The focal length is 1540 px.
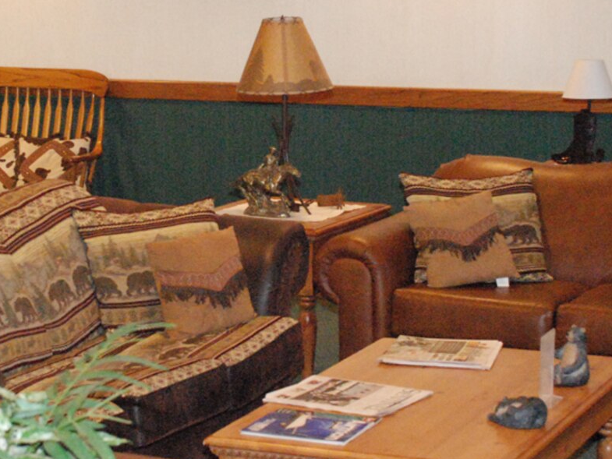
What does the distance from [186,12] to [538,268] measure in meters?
2.94

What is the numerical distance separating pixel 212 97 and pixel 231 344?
3341 mm

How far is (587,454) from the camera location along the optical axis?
5.48 m

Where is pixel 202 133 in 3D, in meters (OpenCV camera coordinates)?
(-0.56, -0.52, 8.29)

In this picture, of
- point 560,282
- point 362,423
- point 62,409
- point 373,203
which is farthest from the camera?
point 373,203

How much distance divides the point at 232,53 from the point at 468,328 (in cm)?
288

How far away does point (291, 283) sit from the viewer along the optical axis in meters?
5.63

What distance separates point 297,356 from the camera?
5414mm

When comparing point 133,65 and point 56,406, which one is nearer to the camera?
point 56,406

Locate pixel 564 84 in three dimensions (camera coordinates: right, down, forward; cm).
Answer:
(128, -72, 767)

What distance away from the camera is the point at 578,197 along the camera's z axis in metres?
6.33

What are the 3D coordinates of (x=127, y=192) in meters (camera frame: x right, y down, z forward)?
(-0.99, -0.21, 8.46)

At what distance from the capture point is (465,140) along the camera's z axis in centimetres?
786

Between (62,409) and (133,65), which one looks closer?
(62,409)

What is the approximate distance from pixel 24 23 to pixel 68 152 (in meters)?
1.09

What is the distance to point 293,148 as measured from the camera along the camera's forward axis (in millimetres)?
8174

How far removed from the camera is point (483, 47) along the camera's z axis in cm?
779

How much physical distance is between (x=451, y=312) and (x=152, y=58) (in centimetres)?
310

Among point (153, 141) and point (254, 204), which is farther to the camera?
point (153, 141)

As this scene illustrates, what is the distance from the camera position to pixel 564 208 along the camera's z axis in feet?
20.8

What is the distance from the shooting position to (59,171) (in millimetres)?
7769

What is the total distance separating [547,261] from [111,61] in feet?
10.3

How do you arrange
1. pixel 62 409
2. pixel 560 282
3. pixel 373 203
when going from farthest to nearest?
pixel 373 203 → pixel 560 282 → pixel 62 409
